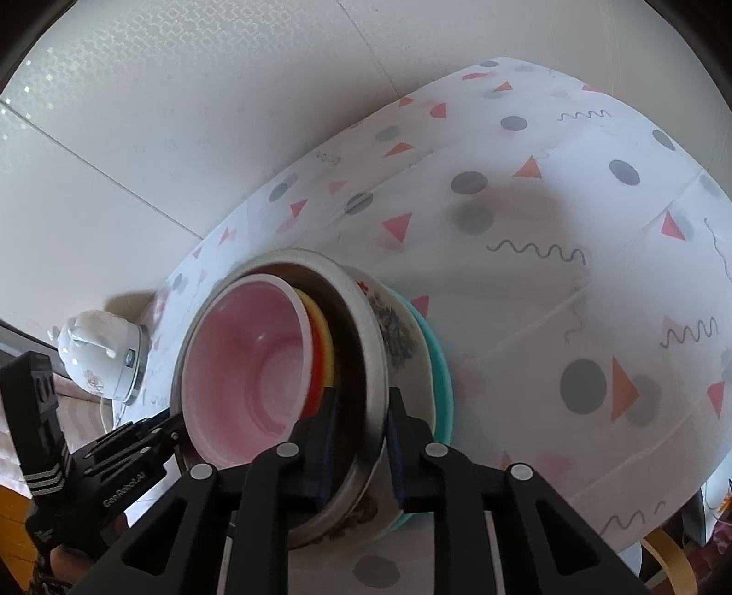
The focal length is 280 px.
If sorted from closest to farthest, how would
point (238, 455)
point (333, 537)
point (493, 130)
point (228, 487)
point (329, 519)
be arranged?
point (228, 487) → point (329, 519) → point (333, 537) → point (238, 455) → point (493, 130)

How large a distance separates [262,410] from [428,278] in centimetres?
14.2

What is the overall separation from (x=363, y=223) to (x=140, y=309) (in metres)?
0.486

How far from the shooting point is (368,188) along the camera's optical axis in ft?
0.847

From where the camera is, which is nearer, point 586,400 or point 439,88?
point 586,400

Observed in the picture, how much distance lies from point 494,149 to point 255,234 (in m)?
0.276

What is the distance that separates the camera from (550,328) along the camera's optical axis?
5.53 inches

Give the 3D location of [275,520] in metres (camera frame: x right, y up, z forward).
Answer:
(-0.020, -0.049, 0.046)

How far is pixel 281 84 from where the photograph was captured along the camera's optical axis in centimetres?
28.3

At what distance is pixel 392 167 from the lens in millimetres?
256

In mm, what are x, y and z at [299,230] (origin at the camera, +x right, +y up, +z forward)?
(-68, 69, 279)

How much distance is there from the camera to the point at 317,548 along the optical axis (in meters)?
0.112

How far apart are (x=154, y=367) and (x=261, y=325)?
31.0 centimetres

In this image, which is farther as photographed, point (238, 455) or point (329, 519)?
point (238, 455)

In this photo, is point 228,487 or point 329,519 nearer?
point 228,487

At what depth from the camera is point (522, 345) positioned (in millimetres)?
145

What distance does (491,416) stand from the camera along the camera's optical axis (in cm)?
13.7

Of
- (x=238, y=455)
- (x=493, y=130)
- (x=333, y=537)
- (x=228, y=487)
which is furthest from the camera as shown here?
(x=493, y=130)

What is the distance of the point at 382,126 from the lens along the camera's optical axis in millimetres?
299

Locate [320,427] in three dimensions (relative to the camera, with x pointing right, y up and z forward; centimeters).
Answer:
(-1.5, -4.2, 8.3)

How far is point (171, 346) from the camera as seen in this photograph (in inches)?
12.78

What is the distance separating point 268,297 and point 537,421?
0.171 m

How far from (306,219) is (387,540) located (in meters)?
0.286
